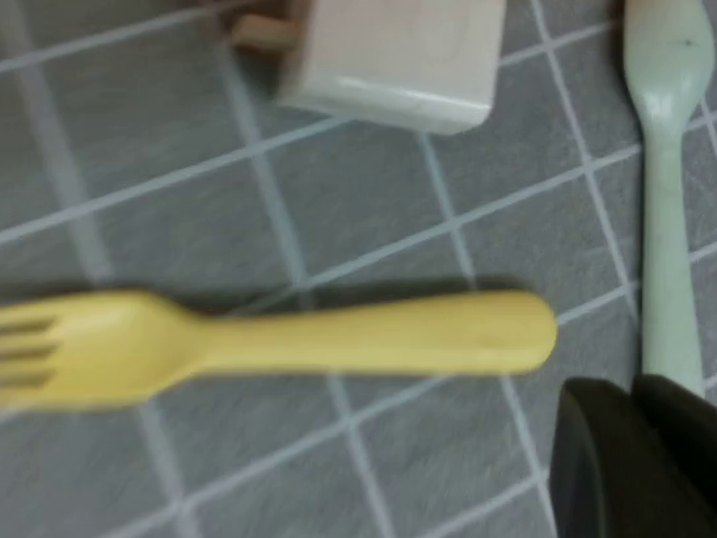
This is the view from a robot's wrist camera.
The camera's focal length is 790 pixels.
- With the photo rotated by one half turn, is the handle at 475,332 to the left or right of the pale yellow plastic fork at 89,351?
- Left.
- If you edit the photo so the pale yellow plastic fork at 89,351 and the handle at 475,332 trade places, would the handle at 475,332 then be on the right or left of the pale yellow plastic fork at 89,351?
- Left.
